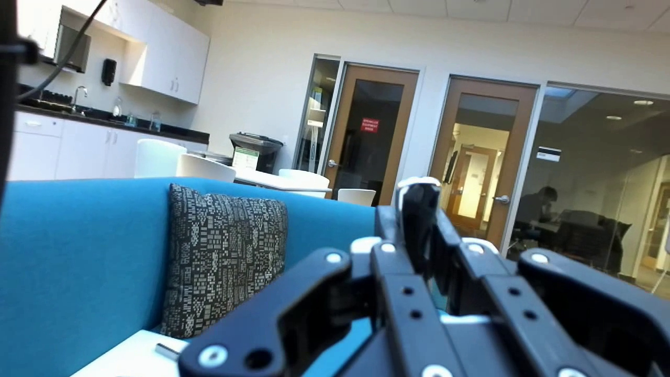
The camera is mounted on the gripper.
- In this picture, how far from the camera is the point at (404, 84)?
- 5.19 m
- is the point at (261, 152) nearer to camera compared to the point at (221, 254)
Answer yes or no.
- no
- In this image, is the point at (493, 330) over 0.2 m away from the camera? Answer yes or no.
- no
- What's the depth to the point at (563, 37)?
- 4.49 m
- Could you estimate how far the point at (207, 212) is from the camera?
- 1.08 m
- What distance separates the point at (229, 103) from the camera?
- 5.69 m
